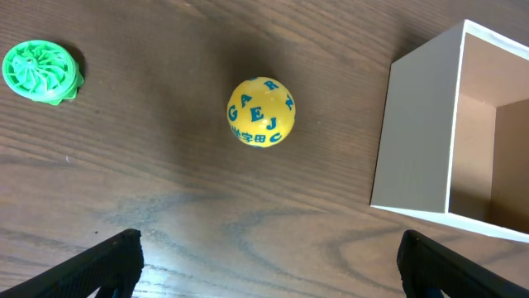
- If a pointer landed on the smooth yellow ball when it was meant for the green ridged toy, which direction would correct it, left or right?
- Left
- Sweeping your gaze from the left side of the picture, which of the green ridged toy or the smooth yellow ball would you notice later?
- The smooth yellow ball
